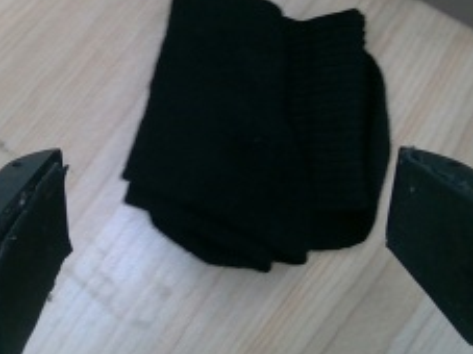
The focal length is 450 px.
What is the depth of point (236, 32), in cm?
16.7
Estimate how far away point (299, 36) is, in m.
0.17
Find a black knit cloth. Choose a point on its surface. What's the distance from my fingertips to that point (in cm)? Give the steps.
Where the fingertips would meet: pixel (217, 180), depth ≈ 11.4 cm
Black knit cloth: pixel (257, 163), depth ≈ 16.0 cm
Ahead = object depth - fingertip depth = 16.0 - 11.4 = 4.6 cm
Right of the fingertips ≈ 1.8 cm
Down from the fingertips ≈ -0.3 cm
Total distance = √(ahead² + right² + down²) = √(4.6² + 1.8² + (-0.3)²) = 4.9 cm
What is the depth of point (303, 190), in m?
0.16
